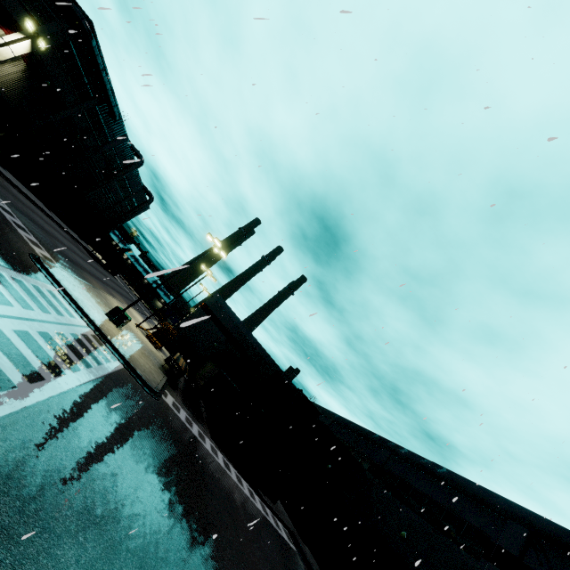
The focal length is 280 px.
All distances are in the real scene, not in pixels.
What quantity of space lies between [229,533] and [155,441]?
473cm

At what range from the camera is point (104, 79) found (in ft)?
102

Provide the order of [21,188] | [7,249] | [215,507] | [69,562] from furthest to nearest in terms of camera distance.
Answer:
1. [21,188]
2. [7,249]
3. [215,507]
4. [69,562]

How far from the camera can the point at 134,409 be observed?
12578 millimetres

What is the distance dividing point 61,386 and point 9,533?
5.15 m

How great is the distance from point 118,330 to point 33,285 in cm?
833

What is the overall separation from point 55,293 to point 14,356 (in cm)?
911

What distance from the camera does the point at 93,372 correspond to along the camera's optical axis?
11.5 meters

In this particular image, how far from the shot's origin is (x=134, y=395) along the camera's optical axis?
45.4 feet

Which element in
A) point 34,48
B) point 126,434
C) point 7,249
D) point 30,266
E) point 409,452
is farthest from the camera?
point 34,48

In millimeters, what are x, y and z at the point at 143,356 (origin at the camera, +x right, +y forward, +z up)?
(-10912, 22031, -5542)

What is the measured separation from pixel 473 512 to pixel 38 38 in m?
48.8

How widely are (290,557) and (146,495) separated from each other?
568 inches

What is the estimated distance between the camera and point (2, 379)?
6.46 m

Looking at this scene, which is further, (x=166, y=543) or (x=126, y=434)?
(x=126, y=434)

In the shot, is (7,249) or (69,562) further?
(7,249)

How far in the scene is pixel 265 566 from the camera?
12.3 metres

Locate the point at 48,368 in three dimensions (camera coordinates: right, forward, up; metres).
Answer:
(-7.18, 8.65, -2.53)

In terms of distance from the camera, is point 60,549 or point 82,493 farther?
point 82,493

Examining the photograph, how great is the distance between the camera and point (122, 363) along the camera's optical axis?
52.6ft

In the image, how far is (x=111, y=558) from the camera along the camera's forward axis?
17.8 ft

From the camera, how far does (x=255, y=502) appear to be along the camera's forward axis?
1966 cm

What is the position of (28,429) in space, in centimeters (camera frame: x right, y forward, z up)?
(-543, 604, -307)
